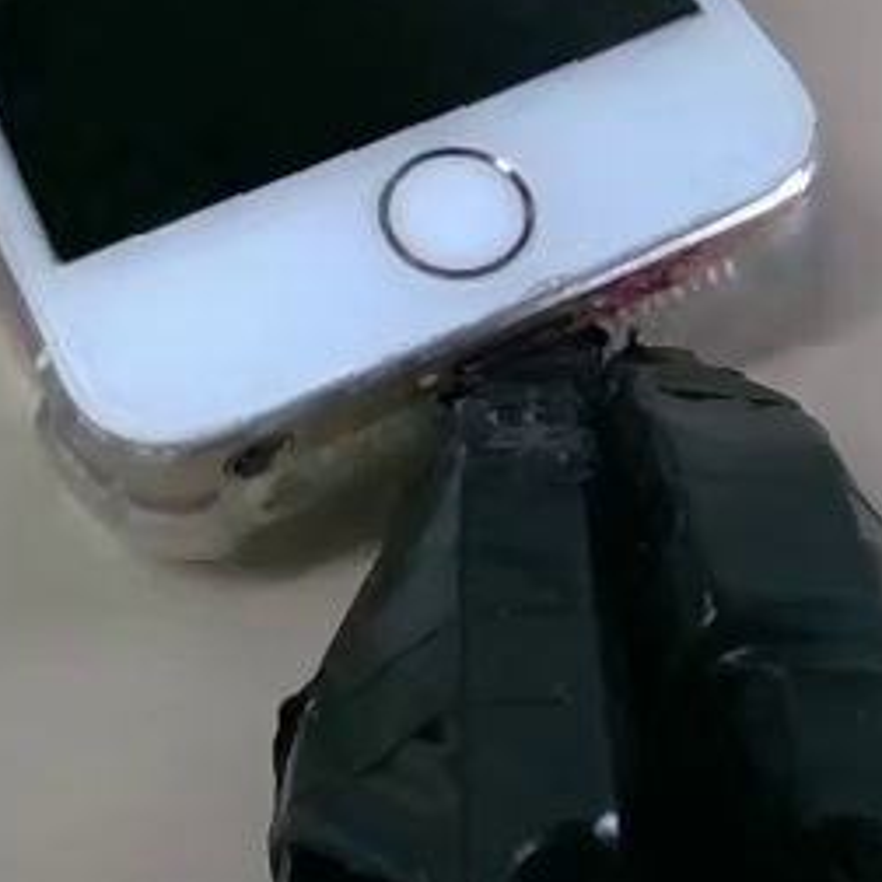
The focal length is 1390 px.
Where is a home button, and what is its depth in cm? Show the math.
Position in the image: (453, 204)
Endpoints: (383, 213), (533, 213)
Size in pixels = 533 - 383 = 150 px
Physical size ≈ 1.0 cm
Depth = focal length · physical size / size in pixels = 1390 · 1.0 / 150 = 9.3 cm
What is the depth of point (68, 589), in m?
0.098
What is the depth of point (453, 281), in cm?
9.3
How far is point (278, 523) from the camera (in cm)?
10.1
